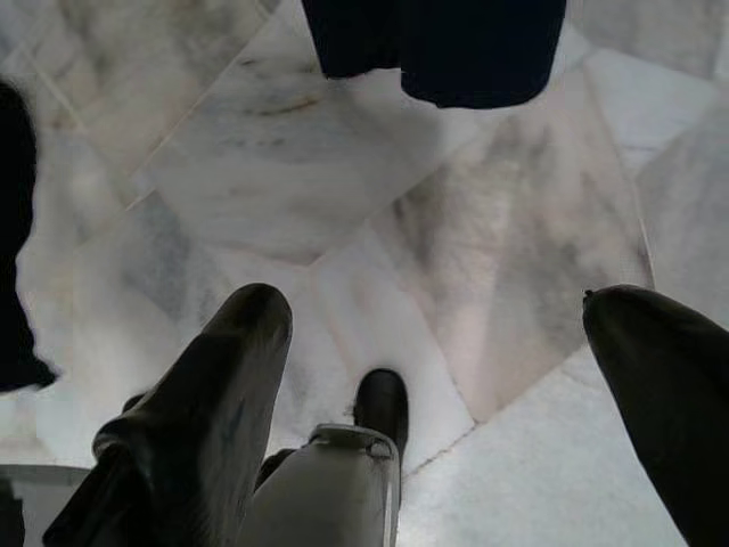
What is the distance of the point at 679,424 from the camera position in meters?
0.07

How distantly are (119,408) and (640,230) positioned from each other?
740 millimetres

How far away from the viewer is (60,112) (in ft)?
2.25

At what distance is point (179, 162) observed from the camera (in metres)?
0.66

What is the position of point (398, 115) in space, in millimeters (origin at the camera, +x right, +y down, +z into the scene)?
(44, -207, 631)

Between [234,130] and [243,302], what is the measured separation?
24.26 inches

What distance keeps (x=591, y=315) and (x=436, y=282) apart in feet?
1.67

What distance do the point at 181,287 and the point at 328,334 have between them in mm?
218

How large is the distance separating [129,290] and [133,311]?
0.03 meters

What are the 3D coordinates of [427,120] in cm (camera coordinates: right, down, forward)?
(8.5, -19.9, 62.7)

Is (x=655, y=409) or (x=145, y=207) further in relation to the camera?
(x=145, y=207)

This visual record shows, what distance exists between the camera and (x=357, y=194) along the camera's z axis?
627mm

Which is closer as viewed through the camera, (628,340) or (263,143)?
(628,340)

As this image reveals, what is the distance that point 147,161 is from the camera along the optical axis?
66.1cm

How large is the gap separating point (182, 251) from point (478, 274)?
40.9 centimetres

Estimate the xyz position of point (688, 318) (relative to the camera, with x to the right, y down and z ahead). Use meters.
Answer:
(0.054, 0.009, 0.077)

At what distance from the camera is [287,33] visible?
0.65 m

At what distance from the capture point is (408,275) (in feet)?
2.00

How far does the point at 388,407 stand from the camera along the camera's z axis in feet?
1.82

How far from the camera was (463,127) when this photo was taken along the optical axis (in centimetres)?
62.2

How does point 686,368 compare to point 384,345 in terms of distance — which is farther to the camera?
point 384,345
